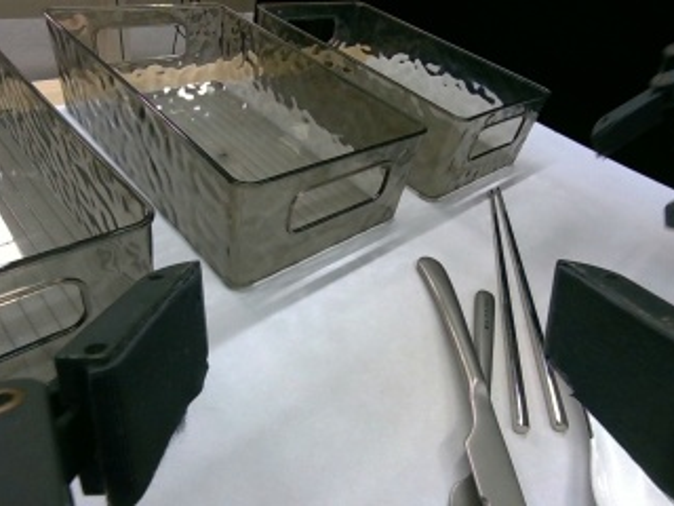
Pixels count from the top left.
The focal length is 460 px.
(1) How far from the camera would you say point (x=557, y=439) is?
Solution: Estimated at 236 mm.
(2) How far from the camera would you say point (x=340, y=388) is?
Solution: Estimated at 235 mm.
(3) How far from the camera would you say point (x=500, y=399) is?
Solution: Estimated at 248 mm.
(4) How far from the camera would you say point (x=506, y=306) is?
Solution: Estimated at 303 mm.
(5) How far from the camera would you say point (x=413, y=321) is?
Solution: Estimated at 279 mm.
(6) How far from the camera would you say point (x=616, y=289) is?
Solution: Estimated at 80 mm.
